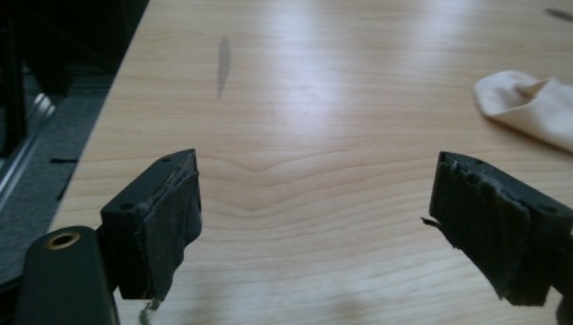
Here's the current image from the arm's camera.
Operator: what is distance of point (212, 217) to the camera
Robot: Its depth is about 13.3 cm.
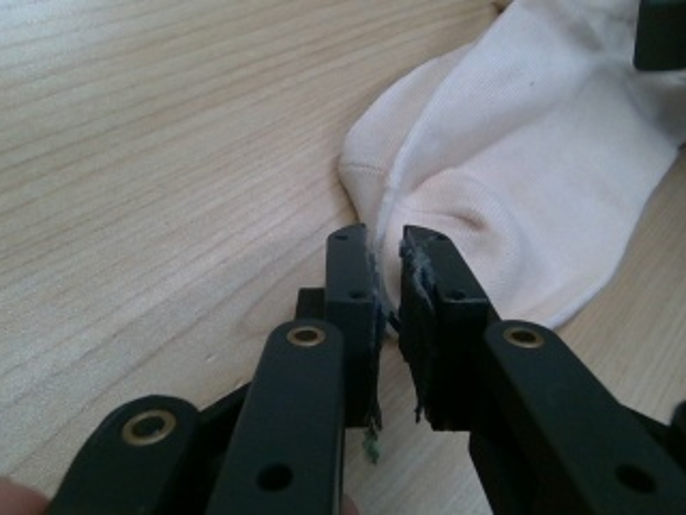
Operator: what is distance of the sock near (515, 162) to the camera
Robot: Its depth is about 14.2 cm.
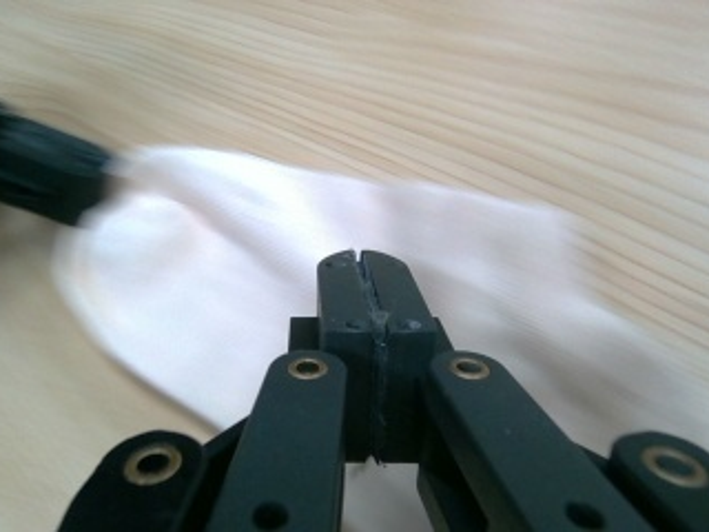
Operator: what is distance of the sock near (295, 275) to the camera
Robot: Its depth is about 15.5 cm.
